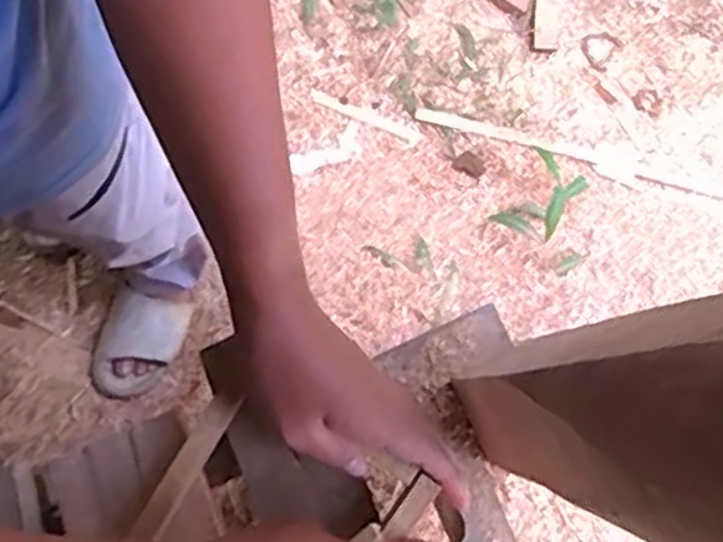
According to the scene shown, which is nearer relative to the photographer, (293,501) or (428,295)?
(293,501)

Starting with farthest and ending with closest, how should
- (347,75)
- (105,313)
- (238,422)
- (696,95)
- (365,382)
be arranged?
(696,95), (347,75), (105,313), (238,422), (365,382)

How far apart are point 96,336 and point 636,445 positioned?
1.158m

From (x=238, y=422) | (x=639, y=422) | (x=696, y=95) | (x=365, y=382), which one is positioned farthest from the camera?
(x=696, y=95)

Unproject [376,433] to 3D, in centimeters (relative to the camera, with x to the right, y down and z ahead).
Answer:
(0.9, 9.5, 47.0)

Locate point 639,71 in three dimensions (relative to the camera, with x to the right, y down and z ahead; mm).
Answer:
(654, -474, 1775)

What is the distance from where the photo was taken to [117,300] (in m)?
1.273

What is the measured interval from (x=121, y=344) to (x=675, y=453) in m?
1.140

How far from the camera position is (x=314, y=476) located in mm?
530

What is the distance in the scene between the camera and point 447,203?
59.25 inches

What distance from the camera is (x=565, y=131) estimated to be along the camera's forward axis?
169.9cm

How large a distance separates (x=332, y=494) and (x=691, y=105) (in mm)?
1556

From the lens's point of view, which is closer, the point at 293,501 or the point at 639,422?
the point at 639,422

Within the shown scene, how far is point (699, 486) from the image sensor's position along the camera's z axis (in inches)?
8.15

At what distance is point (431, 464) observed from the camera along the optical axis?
19.17 inches

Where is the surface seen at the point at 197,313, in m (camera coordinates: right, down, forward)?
(-0.279, 0.069, 1.316)

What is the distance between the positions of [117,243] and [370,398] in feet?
1.174

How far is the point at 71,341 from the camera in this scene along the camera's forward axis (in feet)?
4.156

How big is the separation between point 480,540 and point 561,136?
1299 millimetres

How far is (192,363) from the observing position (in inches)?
51.09

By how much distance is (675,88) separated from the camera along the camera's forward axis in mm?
1775

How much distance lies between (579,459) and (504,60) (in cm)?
149.7
